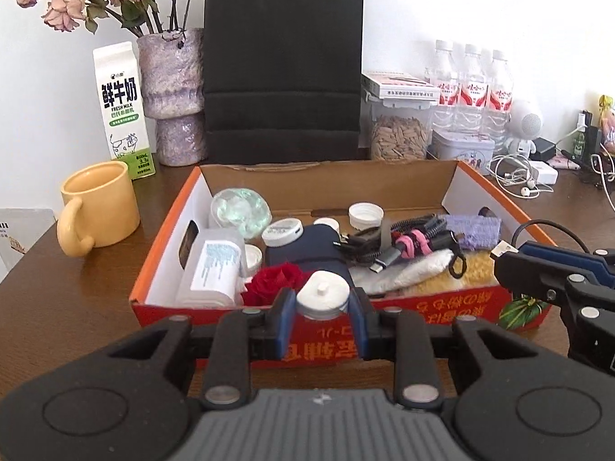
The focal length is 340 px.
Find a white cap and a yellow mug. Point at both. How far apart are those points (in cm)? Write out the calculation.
White cap: pixel (283, 232), depth ≈ 31.8 cm
Yellow mug: pixel (99, 215), depth ≈ 33.1 cm
Offset across the image ≈ 22.2 cm
Depth offset = 33.1 - 31.8 = 1.3 cm
Total distance = √(offset across the image² + depth offset²) = √(22.2² + 1.3²) = 22.2 cm
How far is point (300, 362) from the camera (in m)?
0.223
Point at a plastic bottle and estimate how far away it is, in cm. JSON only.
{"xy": [474, 83], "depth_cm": 56.0}
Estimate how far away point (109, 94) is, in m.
0.433
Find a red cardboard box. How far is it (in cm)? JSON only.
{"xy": [409, 189], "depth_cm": 42.3}
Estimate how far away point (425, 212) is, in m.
0.433
